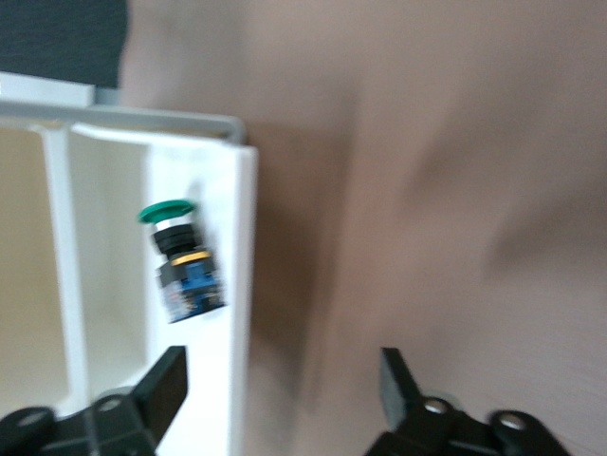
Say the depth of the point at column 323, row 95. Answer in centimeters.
Approximately 27.2 cm.

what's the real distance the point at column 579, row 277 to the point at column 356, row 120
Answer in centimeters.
Approximately 15.7 cm.

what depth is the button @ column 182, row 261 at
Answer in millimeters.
Approximately 252 mm.

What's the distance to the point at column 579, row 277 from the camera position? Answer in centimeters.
Approximately 16.0 cm.

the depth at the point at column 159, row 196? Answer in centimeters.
Approximately 32.4 cm.

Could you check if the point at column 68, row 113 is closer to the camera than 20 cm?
Nope.

